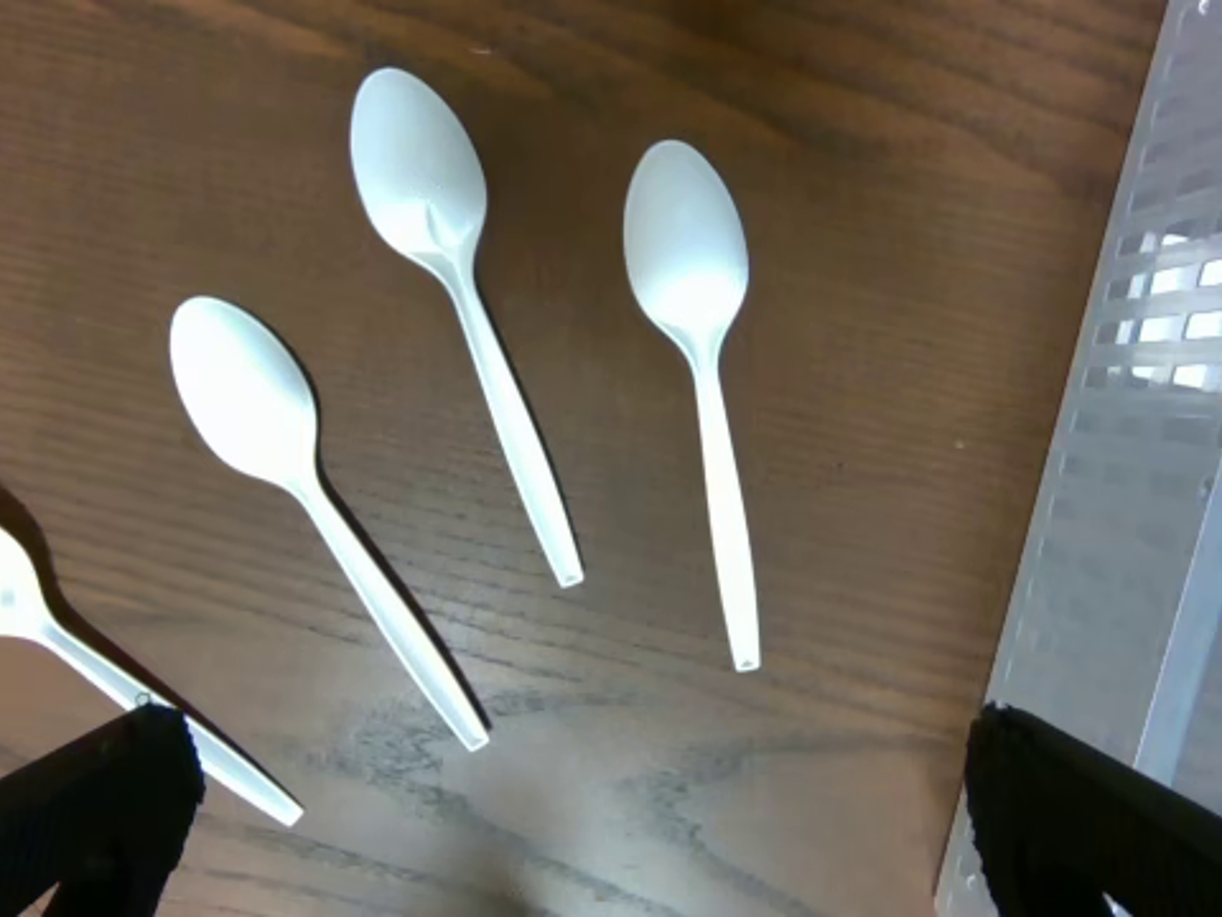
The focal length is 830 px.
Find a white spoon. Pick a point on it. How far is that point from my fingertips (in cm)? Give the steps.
Where the fingertips would meet: at (562, 753), depth ≈ 9.5 cm
White spoon: at (681, 220), depth ≈ 25.2 cm
Ahead = object depth − fingertip depth = 25.2 − 9.5 = 15.7 cm
Right of the fingertips ≈ 3.5 cm
Down from the fingertips ≈ -10.7 cm
Straight-line distance = √(ahead² + right² + down²) = √(15.7² + 3.5² + (-10.7)²) = 19.3 cm
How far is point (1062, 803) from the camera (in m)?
0.077
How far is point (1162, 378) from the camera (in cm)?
21.8
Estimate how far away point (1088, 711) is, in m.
0.220
